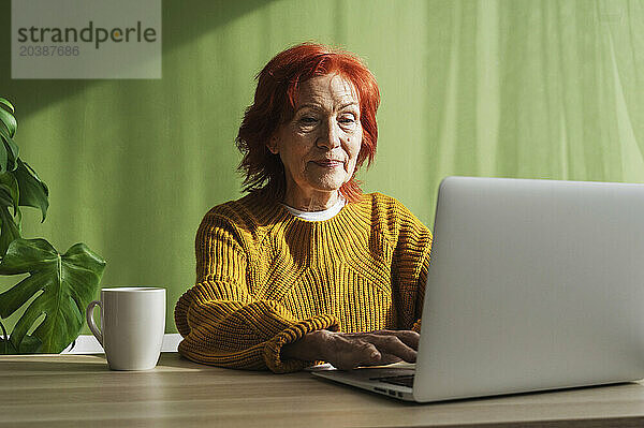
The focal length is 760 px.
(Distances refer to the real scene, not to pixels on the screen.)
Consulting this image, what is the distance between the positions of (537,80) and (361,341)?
80.5 inches

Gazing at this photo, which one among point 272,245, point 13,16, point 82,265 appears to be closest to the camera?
point 272,245

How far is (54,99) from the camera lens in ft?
8.61

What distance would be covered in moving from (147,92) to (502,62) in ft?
4.29

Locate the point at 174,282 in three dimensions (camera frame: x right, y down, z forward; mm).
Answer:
(-519, 242, 2672)

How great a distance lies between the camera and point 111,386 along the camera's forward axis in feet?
3.34

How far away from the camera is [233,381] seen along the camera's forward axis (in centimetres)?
105

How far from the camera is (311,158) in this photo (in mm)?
1517

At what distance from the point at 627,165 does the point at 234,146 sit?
151cm

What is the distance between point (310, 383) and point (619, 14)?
2.40 m

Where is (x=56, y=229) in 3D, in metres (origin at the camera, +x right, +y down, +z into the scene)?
(-0.92, 0.05, 2.63)

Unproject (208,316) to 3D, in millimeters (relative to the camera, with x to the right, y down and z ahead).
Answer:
(-190, 173, 1271)

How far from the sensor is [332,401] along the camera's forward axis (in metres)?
0.90

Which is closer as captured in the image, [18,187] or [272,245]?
[272,245]

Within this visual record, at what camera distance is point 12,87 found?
2605 millimetres

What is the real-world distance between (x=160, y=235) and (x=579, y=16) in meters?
1.75

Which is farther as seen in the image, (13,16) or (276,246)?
(13,16)

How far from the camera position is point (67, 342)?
7.04 ft

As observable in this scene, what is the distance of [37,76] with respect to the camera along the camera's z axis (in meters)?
2.62

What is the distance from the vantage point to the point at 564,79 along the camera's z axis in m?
2.87

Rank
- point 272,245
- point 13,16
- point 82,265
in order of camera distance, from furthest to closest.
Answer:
point 13,16, point 82,265, point 272,245

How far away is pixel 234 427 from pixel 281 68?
3.07ft
